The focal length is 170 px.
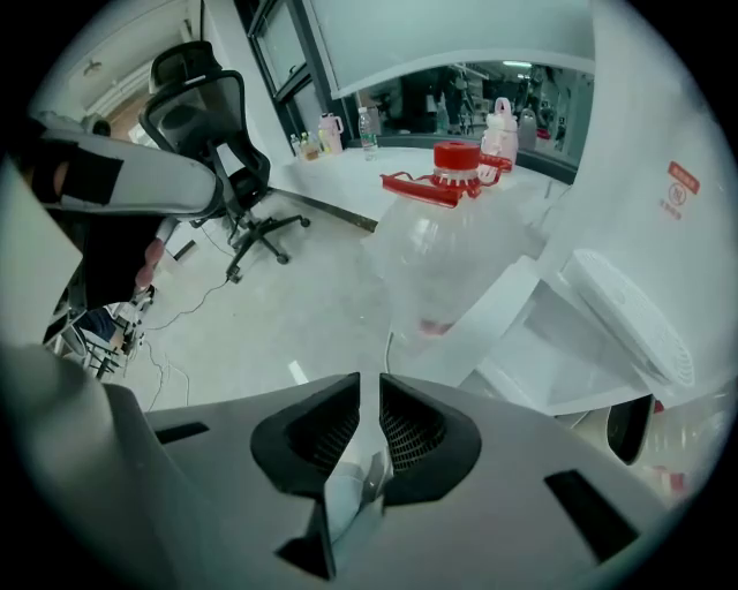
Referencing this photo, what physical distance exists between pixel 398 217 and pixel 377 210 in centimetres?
62.3

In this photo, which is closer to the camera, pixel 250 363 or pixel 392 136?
pixel 250 363

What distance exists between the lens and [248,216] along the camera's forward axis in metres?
0.973

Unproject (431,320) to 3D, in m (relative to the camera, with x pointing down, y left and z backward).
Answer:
(0.059, -0.123, -0.328)

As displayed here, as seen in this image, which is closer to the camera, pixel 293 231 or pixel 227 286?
pixel 227 286

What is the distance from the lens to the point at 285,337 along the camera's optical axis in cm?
66.7

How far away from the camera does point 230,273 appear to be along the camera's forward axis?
951mm

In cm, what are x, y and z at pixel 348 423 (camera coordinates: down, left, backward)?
(8.2, 1.3, -9.2)

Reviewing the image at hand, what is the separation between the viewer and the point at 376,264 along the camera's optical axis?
1.003ft

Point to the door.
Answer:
[483, 325]

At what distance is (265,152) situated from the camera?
1.371 metres

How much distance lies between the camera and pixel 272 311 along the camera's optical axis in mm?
767

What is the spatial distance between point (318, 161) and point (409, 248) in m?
1.131

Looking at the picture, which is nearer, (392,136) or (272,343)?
(272,343)

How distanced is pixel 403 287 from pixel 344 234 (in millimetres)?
824

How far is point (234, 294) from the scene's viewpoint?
0.925 m

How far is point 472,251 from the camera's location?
8.33 inches

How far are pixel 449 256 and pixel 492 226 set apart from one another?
7.2 centimetres
